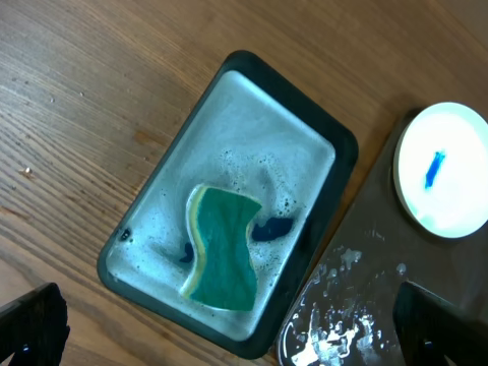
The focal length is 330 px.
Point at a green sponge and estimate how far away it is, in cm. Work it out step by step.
Pixel: (220, 286)
Endpoints: (217, 308), (226, 191)
Size in pixels = √((226 − 217)² + (308 − 191)²) = 117 px
Real size ≈ 11.7 cm
Distance from the camera = focal length × real size ÷ size in pixels = 330 × 11.7 ÷ 117 = 33.0 cm
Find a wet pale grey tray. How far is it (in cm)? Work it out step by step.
Pixel: (260, 146)
Endpoints: (171, 320), (313, 103)
Size in pixels = √((313 − 171)² + (320 − 103)²) = 259 px
Real size ≈ 29.6 cm
Distance from the camera = focal length × real size ÷ size in pixels = 330 × 29.6 ÷ 259 = 37.7 cm
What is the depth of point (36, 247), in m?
0.293
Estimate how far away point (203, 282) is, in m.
0.330
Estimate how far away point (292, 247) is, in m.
0.377
